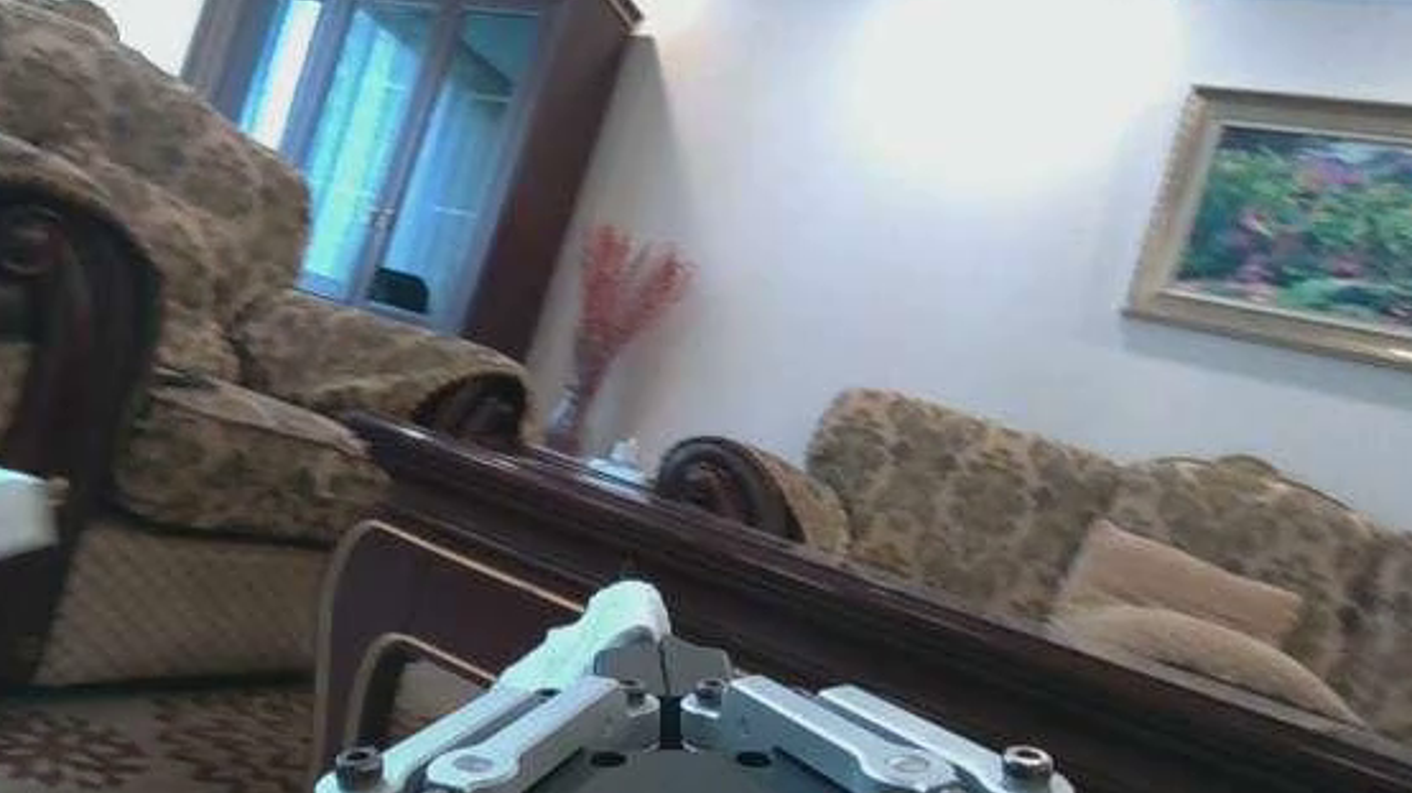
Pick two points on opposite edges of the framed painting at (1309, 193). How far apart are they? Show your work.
Actual size ≈ 65.4 cm
Edge pixels: (1280, 343), (1327, 101)
Size in pixels = √((1327 - 1280)² + (343 - 101)²) = 247 px
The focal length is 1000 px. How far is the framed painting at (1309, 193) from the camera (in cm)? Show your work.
Depth = focal length · actual size / size in pixels = 1000 · 65.4 / 247 = 264.8 cm
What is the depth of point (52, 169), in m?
1.065
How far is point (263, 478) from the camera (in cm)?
139.6
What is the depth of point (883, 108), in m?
3.122
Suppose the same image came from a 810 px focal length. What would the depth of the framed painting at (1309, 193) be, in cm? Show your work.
Depth = focal length · actual size / size in pixels = 810 · 65.4 / 247 = 214.5 cm
